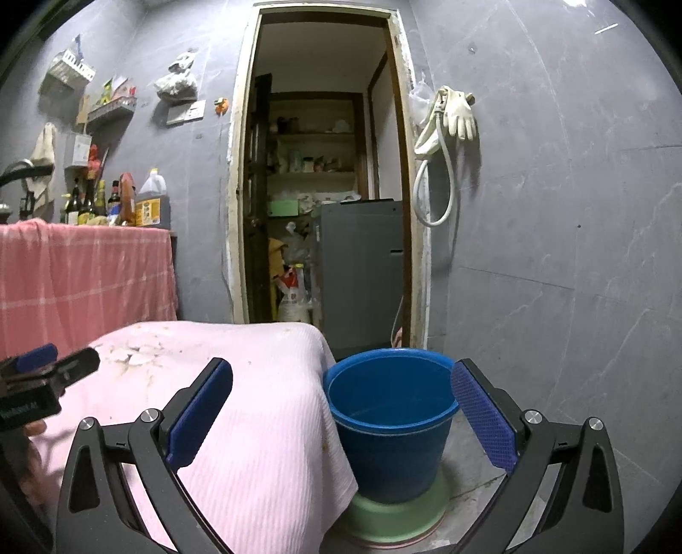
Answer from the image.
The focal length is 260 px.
<question>Does the spot at pixel (395,251) or the spot at pixel (336,451) sit farther from the camera?</question>
<answer>spot at pixel (395,251)</answer>
<question>Does the spot at pixel (301,448) or the spot at pixel (466,245) sit farther from the camera?</question>
<answer>spot at pixel (466,245)</answer>
<question>Does the spot at pixel (276,190) or the spot at pixel (419,202) sit farther from the camera?</question>
<answer>spot at pixel (276,190)</answer>
<question>depth of the spot at pixel (514,168)
(in mm) A rough figure will do.</question>
<answer>563</answer>
<question>What is the direct line distance between the spot at pixel (466,245) and the spot at pixel (395,251)? (in mm) A rough figure will do.</question>
<answer>533</answer>
